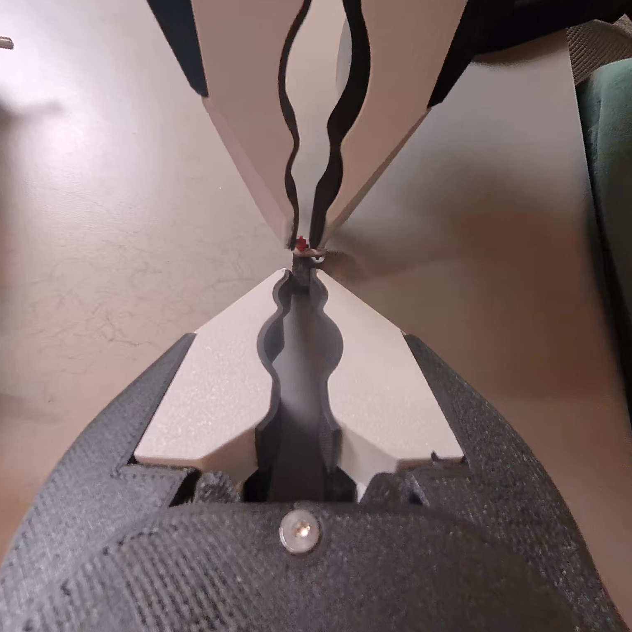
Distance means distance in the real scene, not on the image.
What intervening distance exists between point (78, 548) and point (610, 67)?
0.320m

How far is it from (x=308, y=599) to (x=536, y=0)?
28.8cm

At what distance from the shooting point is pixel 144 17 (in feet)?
0.584

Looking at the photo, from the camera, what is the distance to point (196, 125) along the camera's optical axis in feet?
0.551

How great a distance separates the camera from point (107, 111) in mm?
163

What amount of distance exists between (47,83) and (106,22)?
0.163 feet

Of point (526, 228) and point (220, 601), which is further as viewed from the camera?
point (526, 228)

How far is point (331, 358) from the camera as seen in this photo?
105 mm

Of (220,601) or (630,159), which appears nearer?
(220,601)

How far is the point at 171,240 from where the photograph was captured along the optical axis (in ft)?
0.505

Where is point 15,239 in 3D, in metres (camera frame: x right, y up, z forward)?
(-0.138, 0.035, 0.145)

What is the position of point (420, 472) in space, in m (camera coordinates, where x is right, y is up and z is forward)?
(0.019, -0.029, 0.065)

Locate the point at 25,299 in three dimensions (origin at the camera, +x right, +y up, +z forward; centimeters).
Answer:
(-12.8, 0.7, 14.0)

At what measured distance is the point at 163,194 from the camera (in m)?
0.158

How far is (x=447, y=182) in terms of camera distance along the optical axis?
17.8 centimetres

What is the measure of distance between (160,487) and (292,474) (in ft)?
0.293

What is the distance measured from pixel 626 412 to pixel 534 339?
5.1 cm

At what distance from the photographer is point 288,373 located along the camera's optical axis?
5.82 inches

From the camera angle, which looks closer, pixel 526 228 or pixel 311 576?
pixel 311 576

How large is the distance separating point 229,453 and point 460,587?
42 millimetres

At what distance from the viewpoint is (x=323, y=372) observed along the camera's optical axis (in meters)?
0.150
